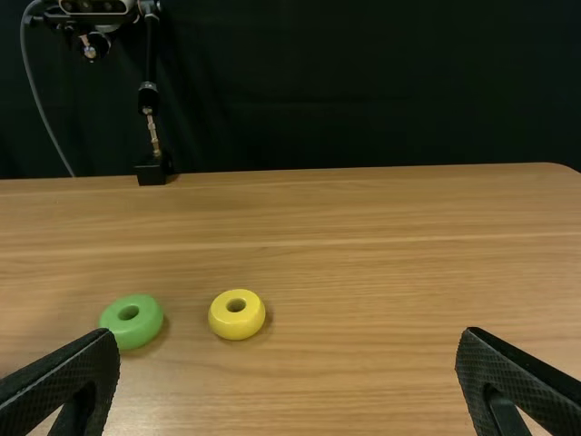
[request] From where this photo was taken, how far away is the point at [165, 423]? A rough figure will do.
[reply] About 0.24 m
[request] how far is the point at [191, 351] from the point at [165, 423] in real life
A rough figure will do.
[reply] About 0.06 m
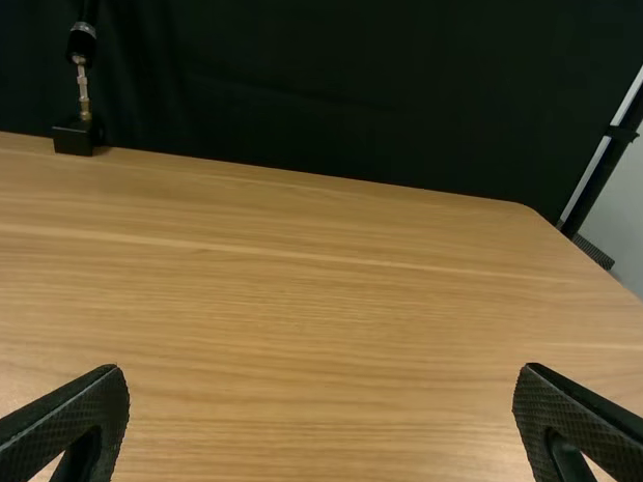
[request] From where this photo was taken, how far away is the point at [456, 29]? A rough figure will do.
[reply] About 0.64 m
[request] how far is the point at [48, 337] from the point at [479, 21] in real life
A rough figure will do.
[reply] About 0.70 m
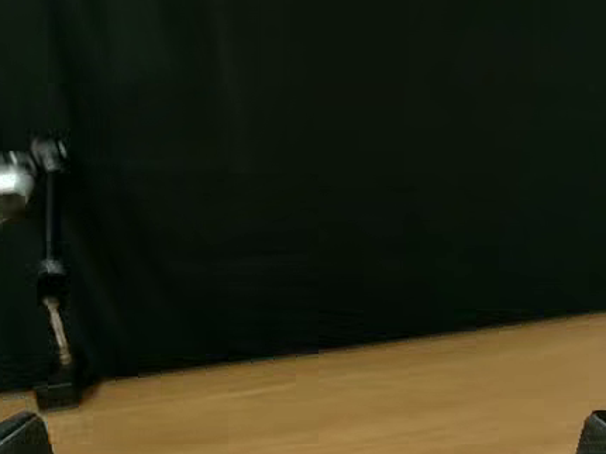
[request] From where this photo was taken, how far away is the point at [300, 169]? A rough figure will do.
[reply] About 0.72 m
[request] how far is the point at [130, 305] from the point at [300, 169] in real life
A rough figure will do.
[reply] About 0.30 m
